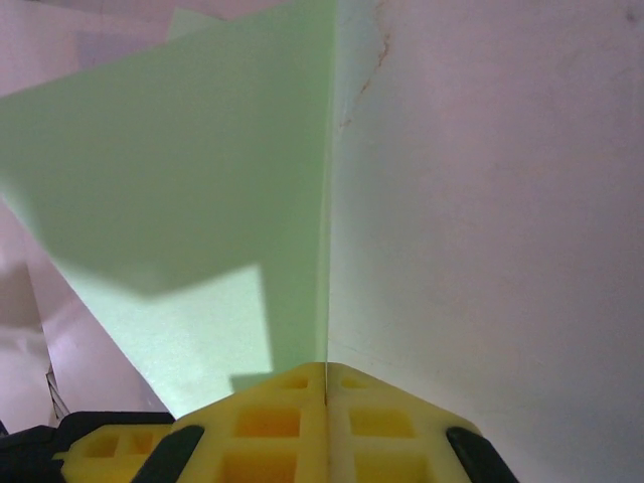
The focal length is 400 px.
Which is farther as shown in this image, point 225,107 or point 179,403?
point 179,403

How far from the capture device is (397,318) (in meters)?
0.100

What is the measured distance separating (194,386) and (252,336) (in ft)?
0.118

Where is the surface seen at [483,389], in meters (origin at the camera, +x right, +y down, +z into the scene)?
(0.036, 0.033, 0.087)

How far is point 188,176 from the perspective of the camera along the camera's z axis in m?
0.123

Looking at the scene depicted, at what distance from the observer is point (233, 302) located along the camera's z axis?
0.128m

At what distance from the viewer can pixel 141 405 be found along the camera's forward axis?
0.286m

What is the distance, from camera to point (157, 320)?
0.461 feet

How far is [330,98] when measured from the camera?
9.8 centimetres

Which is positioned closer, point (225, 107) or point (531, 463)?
point (531, 463)

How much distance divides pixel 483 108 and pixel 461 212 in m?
0.021

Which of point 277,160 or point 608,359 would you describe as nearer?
point 608,359

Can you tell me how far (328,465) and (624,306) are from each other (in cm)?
5.5

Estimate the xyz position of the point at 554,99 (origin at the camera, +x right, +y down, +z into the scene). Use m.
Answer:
(0.040, -0.024, 0.066)

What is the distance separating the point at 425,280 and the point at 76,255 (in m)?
0.126

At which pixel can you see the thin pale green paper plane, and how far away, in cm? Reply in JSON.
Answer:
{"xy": [201, 181], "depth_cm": 12.2}

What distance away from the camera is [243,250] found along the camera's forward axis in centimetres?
12.1

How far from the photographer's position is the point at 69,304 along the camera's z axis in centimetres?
39.1
